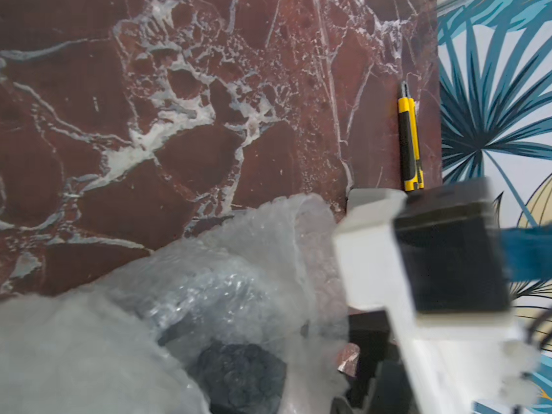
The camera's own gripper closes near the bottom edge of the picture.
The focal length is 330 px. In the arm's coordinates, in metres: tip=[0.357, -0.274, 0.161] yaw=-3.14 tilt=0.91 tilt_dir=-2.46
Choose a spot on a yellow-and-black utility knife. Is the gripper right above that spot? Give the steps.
Yellow-and-black utility knife: pixel (413, 180)
Going straight down, the gripper lands at: (92, 327)
Error right in the picture ~ 0.412 m
Error up in the picture ~ 0.129 m
Picture right, in the arm's axes = (cos(yaw), sin(yaw)) = (cos(-3.14), sin(-3.14)) = (-1.000, -0.002)
Picture up, in the arm's axes = (-sin(yaw), cos(yaw)) = (0.002, -1.000)
Move = error right * picture right + error up * picture up = 0.412 * (-1.000, -0.002) + 0.129 * (0.002, -1.000) = (-0.412, -0.130) m
New position = tip + move = (0.357, -0.274) + (-0.412, -0.130) = (-0.055, -0.404) m
Length of the move = sqrt((-0.412)**2 + (-0.130)**2) = 0.432 m
Lined up (within 0.02 m)? 0.432 >= 0.02, so no
